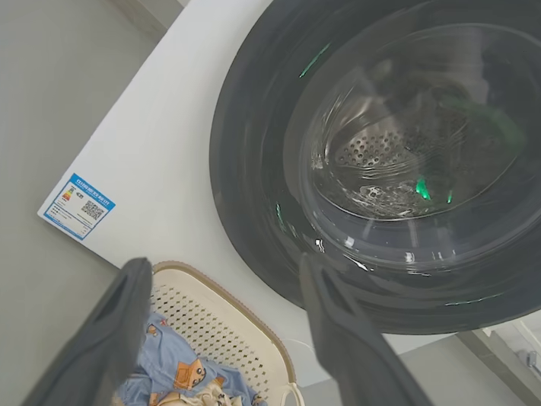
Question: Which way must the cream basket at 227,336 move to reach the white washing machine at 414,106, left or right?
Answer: right

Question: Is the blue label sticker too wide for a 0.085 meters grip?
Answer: No.

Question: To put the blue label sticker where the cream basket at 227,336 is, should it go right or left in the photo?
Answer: right

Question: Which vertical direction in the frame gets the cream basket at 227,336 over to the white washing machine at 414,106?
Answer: up

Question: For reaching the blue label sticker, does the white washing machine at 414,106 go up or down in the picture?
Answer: down

